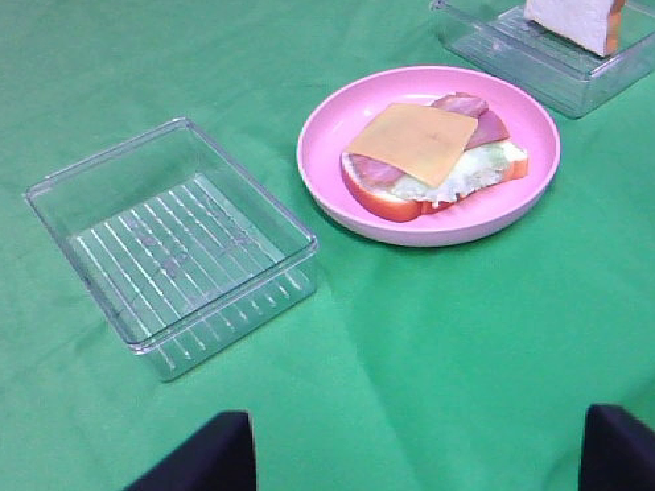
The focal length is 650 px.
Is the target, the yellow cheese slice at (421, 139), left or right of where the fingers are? right
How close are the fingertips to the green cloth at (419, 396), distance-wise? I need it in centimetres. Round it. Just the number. 29
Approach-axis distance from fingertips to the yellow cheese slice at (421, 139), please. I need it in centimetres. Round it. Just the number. 43
